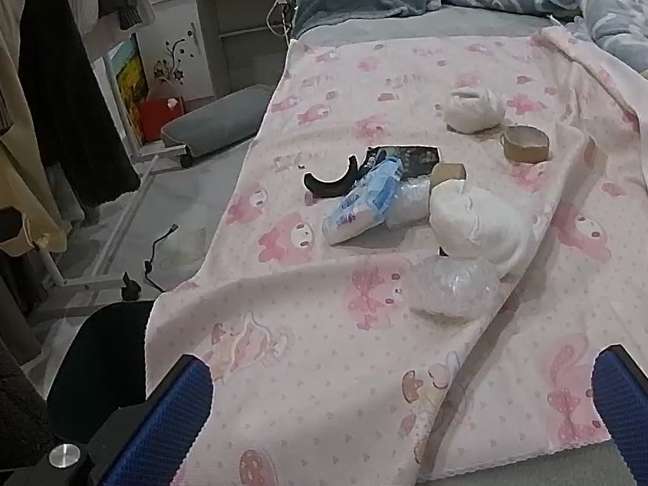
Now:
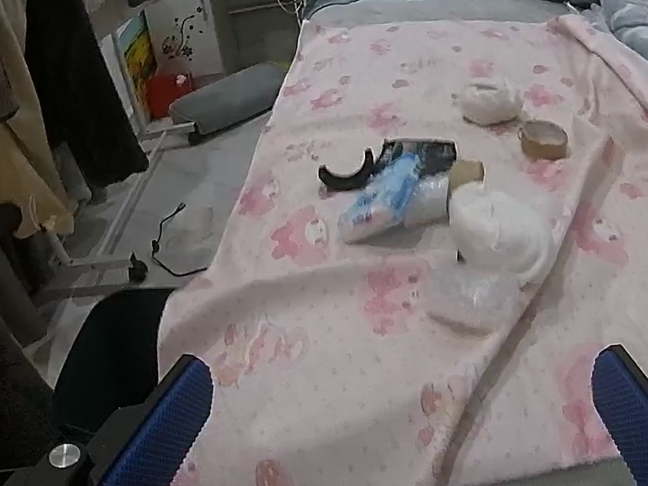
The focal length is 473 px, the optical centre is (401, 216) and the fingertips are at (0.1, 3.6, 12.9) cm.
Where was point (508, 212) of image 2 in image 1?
[488, 207]
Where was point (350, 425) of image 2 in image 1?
[333, 416]
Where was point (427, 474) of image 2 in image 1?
[409, 461]
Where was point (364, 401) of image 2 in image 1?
[348, 392]
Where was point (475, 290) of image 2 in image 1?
[454, 279]
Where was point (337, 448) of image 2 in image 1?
[321, 439]
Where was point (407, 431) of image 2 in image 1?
[390, 420]
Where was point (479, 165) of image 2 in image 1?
[461, 167]
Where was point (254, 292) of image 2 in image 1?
[240, 291]
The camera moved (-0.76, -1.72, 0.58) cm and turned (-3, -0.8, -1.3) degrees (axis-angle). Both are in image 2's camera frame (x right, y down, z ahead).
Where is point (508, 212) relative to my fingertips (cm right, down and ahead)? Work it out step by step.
In image 1: (488, 207)
Lens distortion: small
Without the rotation = (488, 207) rotated by (3, 0.8, 1.3) degrees = (496, 184)
Parallax in y = 184 − 212 = -28 px
Pixels from centre = 184 − 216 = -32 px
Depth = (focal length × move down − pixels from centre × move ahead) / parallax = (473 × (-1.72) − (-32) × 0.58) / (-28) = (-813.56 − (-18.56)) / (-28) = -795 / (-28) = 28.4 cm
Right of the camera = (x − centre x) × depth / focal length = (508 − 401) × 28.4 / 473 = 6.4 cm
Down from the camera = (y − centre y) × depth / focal length = (212 − 216) × 28.4 / 473 = -0.2 cm
Offset = (right, down, depth) − fingertips = (6.4, -0.2, 28.4) − (0.1, 3.6, 12.9) = (6.3, -3.8, 15.5) cm
Between the fingers? no
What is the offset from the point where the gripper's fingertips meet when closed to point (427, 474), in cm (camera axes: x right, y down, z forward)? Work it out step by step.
In image 1: (409, 461)
Lens distortion: too large to triangulate
Depth by eye ≈ 19.3 cm
Right of the camera ≈ 1.2 cm
Down from the camera ≈ 11.8 cm
Offset = (right, down, depth) − fingertips = (1.2, 11.8, 19.3) − (0.1, 3.6, 12.9) = (1.1, 8.2, 6.4) cm
Between the fingers? no
